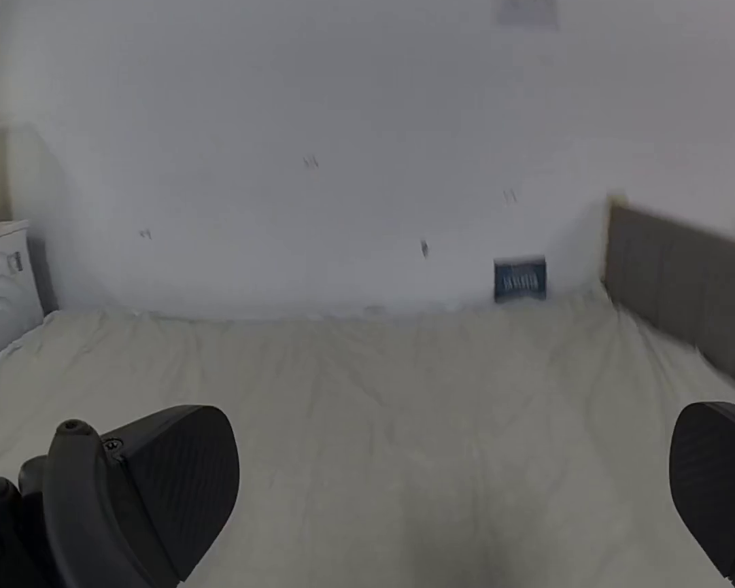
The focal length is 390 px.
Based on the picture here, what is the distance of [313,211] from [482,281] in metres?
0.578

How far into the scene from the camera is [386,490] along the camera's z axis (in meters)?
0.546

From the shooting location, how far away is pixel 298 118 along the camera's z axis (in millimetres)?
1077

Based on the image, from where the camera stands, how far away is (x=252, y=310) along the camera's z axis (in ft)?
4.287

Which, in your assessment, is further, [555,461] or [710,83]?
[710,83]

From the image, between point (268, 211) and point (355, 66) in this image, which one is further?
point (268, 211)

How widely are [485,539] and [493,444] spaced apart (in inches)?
7.33

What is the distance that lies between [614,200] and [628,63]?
0.489 metres

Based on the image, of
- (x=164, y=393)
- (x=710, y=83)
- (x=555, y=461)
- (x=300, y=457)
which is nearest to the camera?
(x=555, y=461)

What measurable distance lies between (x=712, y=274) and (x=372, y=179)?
938 mm

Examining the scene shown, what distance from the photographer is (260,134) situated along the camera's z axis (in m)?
1.103

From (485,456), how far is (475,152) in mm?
860

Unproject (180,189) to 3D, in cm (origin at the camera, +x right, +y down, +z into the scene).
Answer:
(-64.0, -31.2, 118.8)

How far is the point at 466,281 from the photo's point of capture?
1211 millimetres

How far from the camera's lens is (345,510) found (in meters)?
0.518

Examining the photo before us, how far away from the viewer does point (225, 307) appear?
1.313 metres

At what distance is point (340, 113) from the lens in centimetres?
106.3

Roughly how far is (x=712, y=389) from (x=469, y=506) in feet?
1.606

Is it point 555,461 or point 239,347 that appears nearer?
point 555,461

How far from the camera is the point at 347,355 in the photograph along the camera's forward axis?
0.947m

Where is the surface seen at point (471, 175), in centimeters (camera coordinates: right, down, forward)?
(30.9, -35.7, 109.2)

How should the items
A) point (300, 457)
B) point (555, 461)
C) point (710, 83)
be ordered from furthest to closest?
point (710, 83)
point (300, 457)
point (555, 461)

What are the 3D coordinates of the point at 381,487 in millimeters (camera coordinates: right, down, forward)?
(7, 295, 552)
